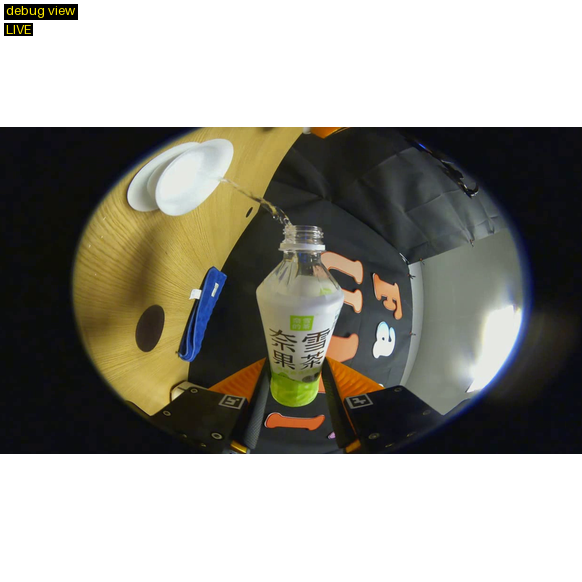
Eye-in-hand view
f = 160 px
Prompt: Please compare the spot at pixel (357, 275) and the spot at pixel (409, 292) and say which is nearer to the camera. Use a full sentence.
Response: Of the spot at pixel (357, 275) and the spot at pixel (409, 292), the one in front from the camera's view is the spot at pixel (357, 275).

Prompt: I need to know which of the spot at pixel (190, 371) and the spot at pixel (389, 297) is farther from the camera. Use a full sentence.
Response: Between the spot at pixel (190, 371) and the spot at pixel (389, 297), the greater distance from the camera belongs to the spot at pixel (389, 297).

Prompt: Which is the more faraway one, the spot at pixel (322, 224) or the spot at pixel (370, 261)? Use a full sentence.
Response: Between the spot at pixel (370, 261) and the spot at pixel (322, 224), the one that lies farther from the camera is the spot at pixel (370, 261).

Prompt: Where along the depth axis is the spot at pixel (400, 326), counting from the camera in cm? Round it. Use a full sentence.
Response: The depth at the spot at pixel (400, 326) is 87 centimeters.

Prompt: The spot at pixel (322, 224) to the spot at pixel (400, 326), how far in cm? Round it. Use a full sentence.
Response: The spot at pixel (322, 224) and the spot at pixel (400, 326) sit about 94 centimeters from each other.

